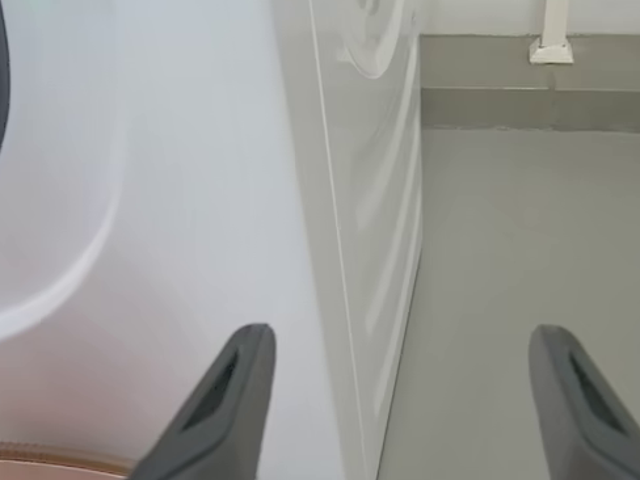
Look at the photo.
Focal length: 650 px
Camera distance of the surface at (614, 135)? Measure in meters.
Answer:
The camera is 1.064 meters from the surface at (614, 135).
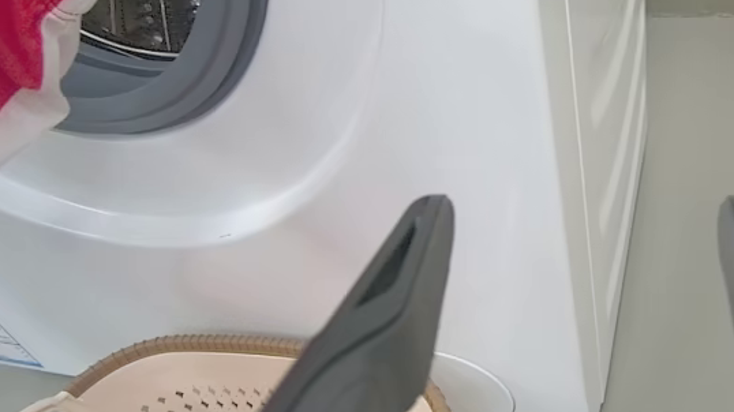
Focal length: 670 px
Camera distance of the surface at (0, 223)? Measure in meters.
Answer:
The camera is 0.573 meters from the surface at (0, 223).
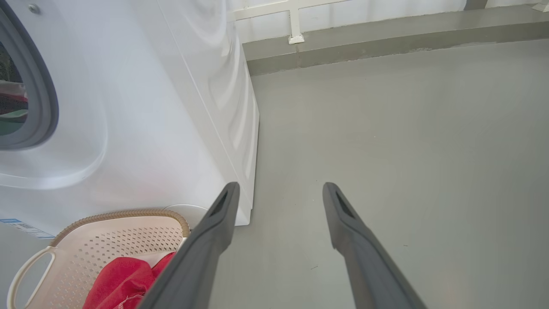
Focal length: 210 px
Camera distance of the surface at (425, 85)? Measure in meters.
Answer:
The camera is 0.746 meters from the surface at (425, 85).
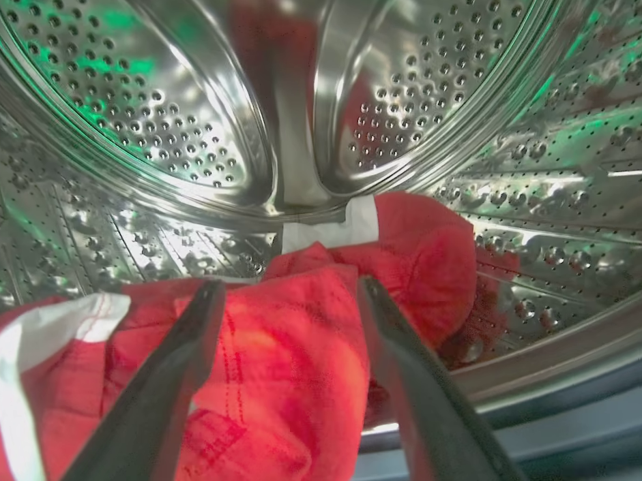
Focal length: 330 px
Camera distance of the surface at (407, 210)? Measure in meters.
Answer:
The camera is 0.323 meters from the surface at (407, 210).
